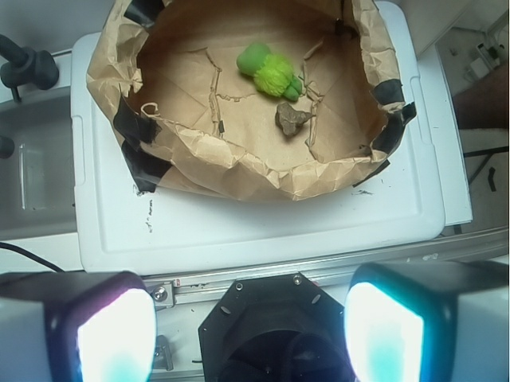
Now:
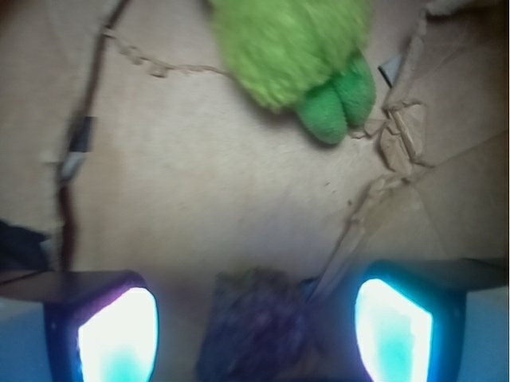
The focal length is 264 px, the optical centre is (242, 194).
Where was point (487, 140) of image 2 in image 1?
[335, 82]
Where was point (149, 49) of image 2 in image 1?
[231, 94]
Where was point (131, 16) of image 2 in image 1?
[221, 86]
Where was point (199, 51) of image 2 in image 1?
[247, 90]
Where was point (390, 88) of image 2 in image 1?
[303, 80]
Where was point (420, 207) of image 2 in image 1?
[326, 107]
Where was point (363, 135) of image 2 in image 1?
[302, 95]
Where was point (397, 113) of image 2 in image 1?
[308, 86]
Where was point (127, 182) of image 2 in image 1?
[241, 135]
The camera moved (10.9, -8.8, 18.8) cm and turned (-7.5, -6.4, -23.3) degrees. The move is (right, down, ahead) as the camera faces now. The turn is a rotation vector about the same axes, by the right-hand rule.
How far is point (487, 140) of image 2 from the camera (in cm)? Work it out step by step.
Match in image 1: (335, 82)
Lens distortion: too large to triangulate
Depth ≈ 8.0 cm
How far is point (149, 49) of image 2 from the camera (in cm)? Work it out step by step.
Match in image 1: (231, 94)
Lens distortion: too large to triangulate
Depth ≈ 9.4 cm
